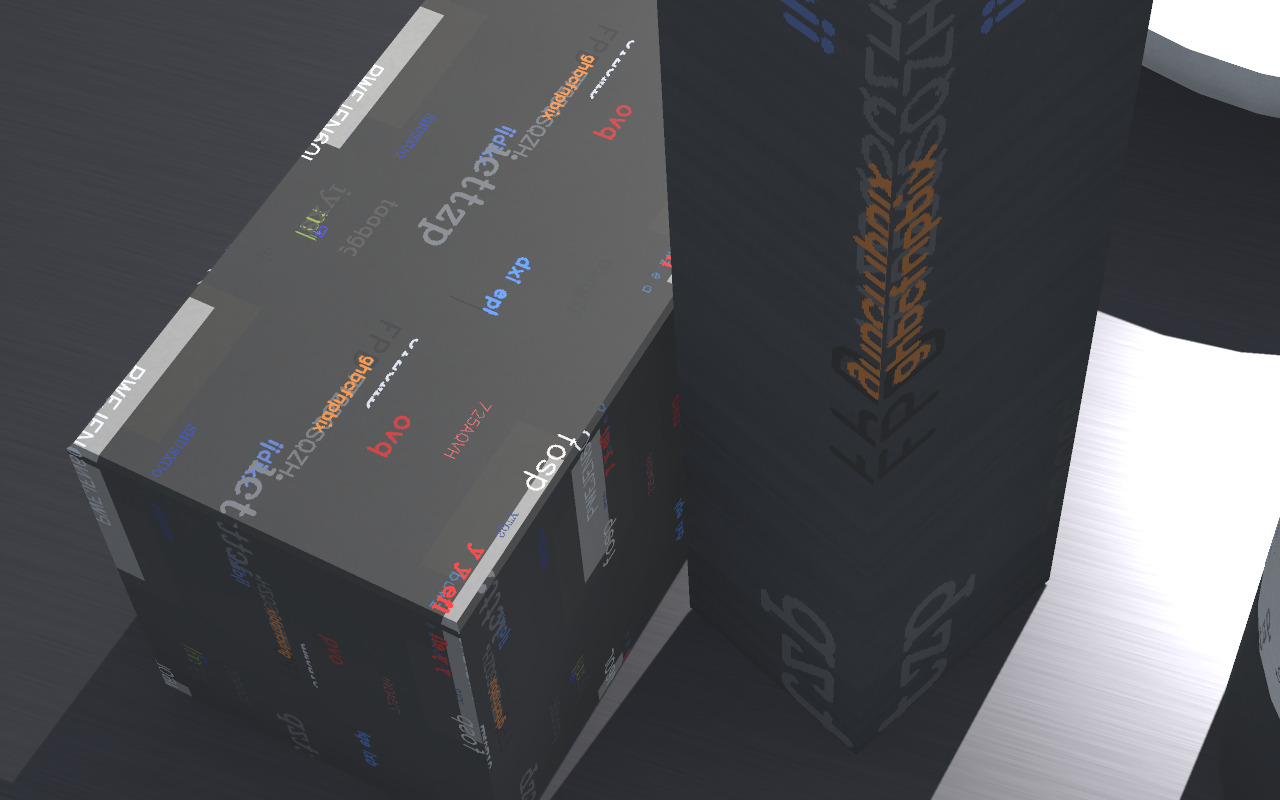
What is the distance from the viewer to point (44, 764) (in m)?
0.401

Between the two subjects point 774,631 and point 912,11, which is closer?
point 912,11

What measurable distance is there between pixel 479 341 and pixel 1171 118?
0.565 ft

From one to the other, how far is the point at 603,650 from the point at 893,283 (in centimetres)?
11.8

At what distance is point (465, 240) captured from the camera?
1.205 ft

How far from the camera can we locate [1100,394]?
1.420 feet

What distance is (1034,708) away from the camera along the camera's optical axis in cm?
39.9

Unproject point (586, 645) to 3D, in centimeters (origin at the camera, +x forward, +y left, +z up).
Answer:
(38.4, 0.8, -3.8)

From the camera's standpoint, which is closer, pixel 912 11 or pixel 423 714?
pixel 912 11

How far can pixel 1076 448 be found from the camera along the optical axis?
1.400 ft

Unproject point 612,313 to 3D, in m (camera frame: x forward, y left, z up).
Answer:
(0.358, 0.004, 0.013)

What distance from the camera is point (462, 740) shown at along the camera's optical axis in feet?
1.181

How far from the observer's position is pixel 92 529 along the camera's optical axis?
1.398ft

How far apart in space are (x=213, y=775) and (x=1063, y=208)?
16.9 cm

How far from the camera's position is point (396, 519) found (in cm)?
34.0

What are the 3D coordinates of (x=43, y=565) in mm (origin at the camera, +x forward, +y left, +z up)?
(422, 102, -28)

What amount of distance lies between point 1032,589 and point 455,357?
0.366 ft

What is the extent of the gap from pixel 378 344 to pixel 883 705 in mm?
99

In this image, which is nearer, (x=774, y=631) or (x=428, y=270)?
(x=428, y=270)

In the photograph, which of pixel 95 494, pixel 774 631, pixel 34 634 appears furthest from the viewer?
pixel 34 634

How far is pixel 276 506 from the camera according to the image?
0.342m

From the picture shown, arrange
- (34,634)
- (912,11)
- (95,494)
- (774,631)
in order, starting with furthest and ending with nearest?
(34,634)
(774,631)
(95,494)
(912,11)

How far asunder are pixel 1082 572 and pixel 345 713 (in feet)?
0.411
